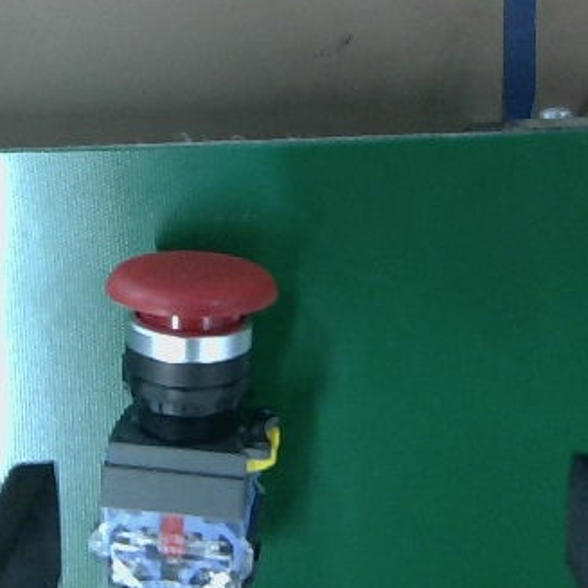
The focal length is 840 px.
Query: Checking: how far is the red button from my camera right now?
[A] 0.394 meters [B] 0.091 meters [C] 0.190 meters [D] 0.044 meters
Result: [C]
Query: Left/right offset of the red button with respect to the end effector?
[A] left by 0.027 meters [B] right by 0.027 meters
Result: [A]
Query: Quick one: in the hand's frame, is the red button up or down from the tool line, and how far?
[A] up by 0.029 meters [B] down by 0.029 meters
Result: [A]
